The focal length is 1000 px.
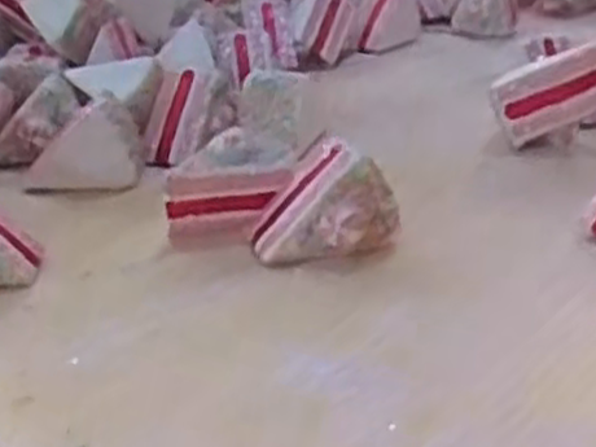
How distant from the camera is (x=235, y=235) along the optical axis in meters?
0.64

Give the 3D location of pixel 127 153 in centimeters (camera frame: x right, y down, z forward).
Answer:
(-12.5, -5.1, 72.5)

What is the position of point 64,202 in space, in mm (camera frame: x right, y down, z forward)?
(-169, -15, 711)

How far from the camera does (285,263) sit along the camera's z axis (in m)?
0.61

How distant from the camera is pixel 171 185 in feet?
2.04

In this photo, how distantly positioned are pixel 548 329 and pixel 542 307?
0.070 feet

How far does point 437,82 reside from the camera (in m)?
1.00

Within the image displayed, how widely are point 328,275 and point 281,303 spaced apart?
0.138 ft

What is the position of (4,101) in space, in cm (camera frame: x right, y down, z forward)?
(-23.1, -9.6, 77.0)

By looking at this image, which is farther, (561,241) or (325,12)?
(325,12)

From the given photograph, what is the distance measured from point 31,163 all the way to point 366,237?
0.30 m

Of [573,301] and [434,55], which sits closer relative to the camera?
[573,301]

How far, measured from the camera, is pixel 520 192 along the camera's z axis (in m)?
0.72

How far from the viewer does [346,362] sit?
51.6 centimetres

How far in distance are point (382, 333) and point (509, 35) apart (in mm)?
675

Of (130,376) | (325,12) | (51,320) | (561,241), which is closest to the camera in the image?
(130,376)

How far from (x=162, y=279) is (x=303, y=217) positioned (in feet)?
0.31

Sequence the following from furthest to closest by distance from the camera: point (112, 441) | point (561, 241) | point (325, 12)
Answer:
point (325, 12)
point (561, 241)
point (112, 441)

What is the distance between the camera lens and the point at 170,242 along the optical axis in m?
0.64

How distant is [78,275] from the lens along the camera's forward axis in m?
0.61

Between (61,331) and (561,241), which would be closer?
(61,331)

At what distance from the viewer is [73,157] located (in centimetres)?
72.1

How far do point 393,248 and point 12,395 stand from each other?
9.87 inches
